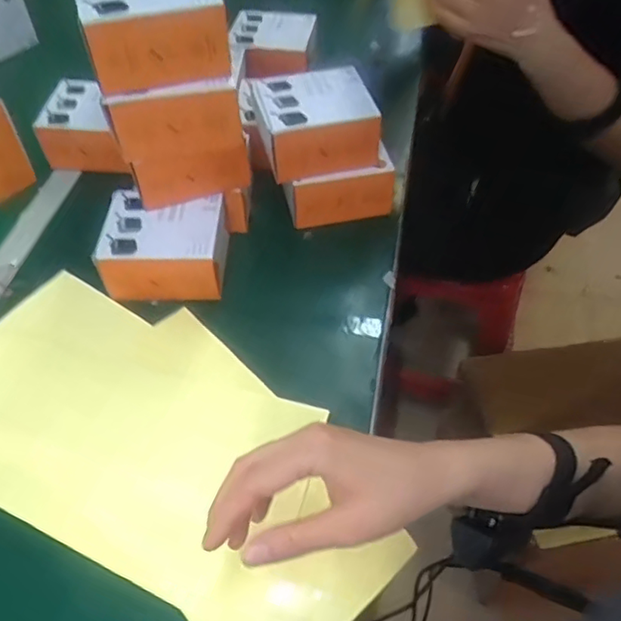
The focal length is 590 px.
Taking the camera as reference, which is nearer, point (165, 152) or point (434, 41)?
point (165, 152)

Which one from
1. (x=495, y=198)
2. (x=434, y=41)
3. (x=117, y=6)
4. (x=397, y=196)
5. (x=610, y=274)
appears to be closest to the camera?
(x=117, y=6)

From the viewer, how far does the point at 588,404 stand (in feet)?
3.705

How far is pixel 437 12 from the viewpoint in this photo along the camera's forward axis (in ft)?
1.968

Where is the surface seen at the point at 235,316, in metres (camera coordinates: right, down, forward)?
(-0.077, 0.007, 0.610)

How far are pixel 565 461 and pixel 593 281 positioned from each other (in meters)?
1.229

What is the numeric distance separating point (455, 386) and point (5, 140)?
2.580 ft

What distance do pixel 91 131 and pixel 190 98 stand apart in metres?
0.225

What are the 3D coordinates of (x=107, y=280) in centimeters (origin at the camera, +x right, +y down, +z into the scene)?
(-20.2, -3.0, 59.2)

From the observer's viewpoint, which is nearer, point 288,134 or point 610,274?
point 288,134

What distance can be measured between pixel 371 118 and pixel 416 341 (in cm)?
92.2

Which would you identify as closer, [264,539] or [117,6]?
[264,539]

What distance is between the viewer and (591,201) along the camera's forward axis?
1.025 meters

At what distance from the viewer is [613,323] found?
1586 millimetres

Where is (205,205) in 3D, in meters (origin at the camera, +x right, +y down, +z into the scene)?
(-0.106, -0.106, 0.600)

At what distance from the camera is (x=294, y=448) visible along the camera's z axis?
366mm

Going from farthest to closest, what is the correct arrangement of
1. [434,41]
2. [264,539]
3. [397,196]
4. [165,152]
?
[434,41] → [397,196] → [165,152] → [264,539]

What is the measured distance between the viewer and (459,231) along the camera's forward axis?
3.699 ft

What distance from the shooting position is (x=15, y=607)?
0.441 m

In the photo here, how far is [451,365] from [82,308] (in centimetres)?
108.2

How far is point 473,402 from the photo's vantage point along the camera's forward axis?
1.082 metres

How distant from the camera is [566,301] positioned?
1.555m

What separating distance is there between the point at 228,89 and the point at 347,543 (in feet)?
1.216
